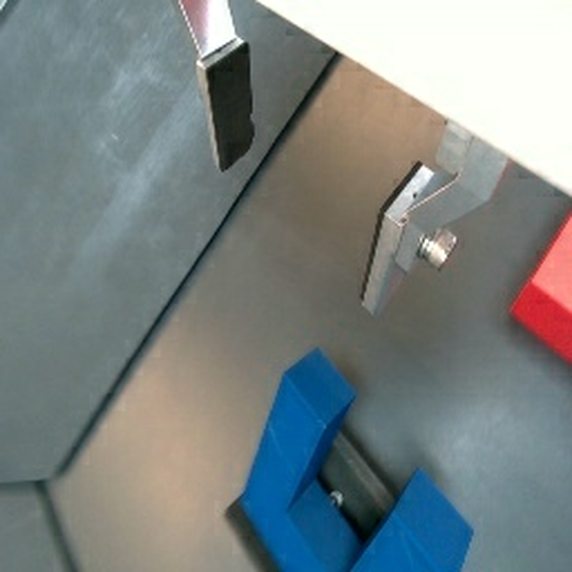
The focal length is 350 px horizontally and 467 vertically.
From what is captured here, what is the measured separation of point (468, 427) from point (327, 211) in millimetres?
162

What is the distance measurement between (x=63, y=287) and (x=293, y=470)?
0.237 m

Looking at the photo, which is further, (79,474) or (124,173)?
(79,474)

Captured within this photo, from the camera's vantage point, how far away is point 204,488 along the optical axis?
280 millimetres

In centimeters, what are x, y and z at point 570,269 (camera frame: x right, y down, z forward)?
(15.6, -0.7, 18.5)

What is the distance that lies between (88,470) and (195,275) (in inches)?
6.57

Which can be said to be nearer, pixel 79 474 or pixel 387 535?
pixel 387 535

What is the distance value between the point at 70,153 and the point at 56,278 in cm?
8.1

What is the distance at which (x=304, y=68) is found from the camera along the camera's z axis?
32.3 centimetres

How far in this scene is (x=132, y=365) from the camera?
0.330 m

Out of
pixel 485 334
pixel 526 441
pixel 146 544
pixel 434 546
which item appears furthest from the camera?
pixel 146 544

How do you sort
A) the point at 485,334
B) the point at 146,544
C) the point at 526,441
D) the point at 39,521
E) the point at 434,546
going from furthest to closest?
1. the point at 39,521
2. the point at 146,544
3. the point at 485,334
4. the point at 526,441
5. the point at 434,546

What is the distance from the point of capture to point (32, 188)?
0.286 metres

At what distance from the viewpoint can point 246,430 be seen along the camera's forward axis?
0.279 meters

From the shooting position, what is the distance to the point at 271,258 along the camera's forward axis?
1.007 ft

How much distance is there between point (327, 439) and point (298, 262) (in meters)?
0.134

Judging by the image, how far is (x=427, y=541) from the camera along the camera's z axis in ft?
0.485

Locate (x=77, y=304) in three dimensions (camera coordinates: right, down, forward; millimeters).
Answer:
(-179, 13, 305)

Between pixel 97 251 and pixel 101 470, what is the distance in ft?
0.490

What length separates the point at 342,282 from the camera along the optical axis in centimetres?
28.1

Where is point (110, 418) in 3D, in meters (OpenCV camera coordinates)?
(-0.158, 0.094, 0.324)

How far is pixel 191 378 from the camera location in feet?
1.004

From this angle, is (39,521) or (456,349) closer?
(456,349)
